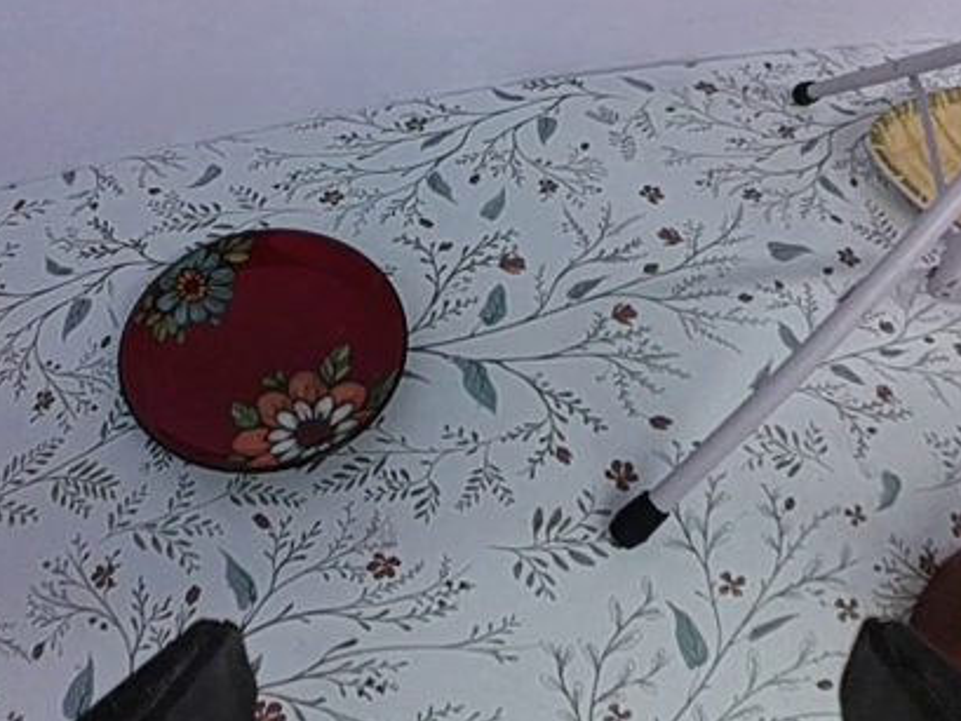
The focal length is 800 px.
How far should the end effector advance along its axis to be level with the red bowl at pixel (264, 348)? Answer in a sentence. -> The red bowl is 29.3 cm ahead.
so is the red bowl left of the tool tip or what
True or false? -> True.
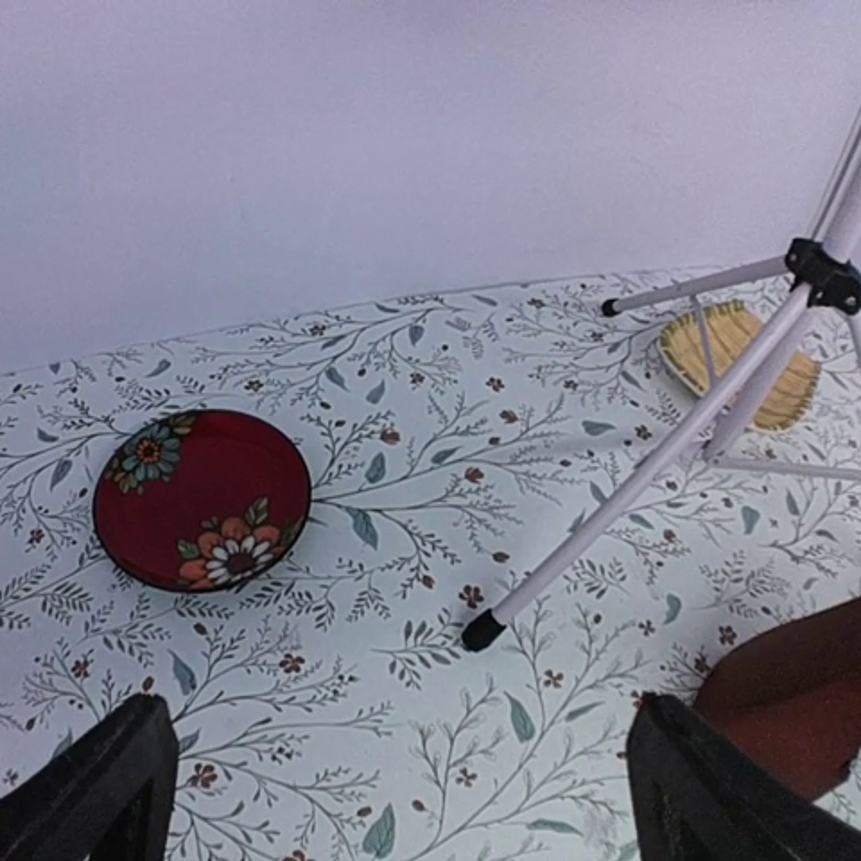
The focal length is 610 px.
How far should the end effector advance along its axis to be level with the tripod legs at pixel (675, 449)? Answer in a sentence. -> The tripod legs at pixel (675, 449) are 23.1 cm ahead.
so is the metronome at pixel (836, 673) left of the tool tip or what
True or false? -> False.
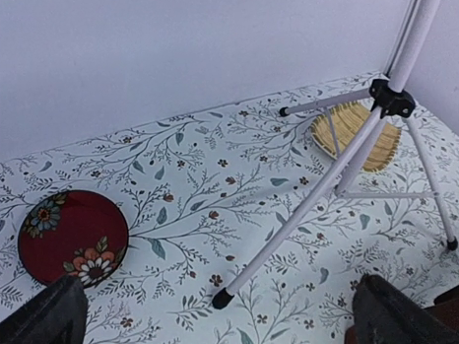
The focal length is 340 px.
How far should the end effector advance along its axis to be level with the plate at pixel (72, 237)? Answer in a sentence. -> The plate is 25.0 cm ahead.
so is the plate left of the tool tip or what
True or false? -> True.
